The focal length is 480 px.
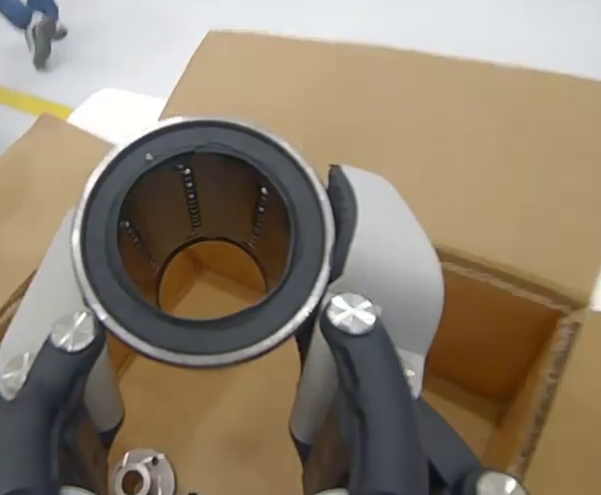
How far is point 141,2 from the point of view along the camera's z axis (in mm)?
2287

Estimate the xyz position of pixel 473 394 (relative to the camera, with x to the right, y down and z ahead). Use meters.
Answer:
(0.126, 0.109, 0.383)

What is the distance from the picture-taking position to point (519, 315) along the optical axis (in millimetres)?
273

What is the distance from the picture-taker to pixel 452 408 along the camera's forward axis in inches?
14.94

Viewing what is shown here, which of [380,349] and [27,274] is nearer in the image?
[380,349]

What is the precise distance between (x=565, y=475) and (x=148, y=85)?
1.931 m

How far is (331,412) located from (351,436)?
0.011 meters

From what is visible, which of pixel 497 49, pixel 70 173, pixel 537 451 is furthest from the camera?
pixel 497 49

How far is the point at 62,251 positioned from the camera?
9.3 centimetres

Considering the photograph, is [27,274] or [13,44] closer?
[27,274]

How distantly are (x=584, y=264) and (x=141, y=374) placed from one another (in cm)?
34.9

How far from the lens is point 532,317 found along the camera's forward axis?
10.59 inches

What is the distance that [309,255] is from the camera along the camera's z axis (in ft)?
0.310

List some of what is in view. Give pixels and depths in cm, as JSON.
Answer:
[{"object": "metal cylinder", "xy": [205, 257], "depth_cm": 46.0}]

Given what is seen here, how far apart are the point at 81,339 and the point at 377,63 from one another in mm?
291

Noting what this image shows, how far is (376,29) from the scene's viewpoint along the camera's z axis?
71.60 inches

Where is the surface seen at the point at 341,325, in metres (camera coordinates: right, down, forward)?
(0.006, 0.013, 0.084)

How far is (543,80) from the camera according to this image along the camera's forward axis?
28.4 centimetres
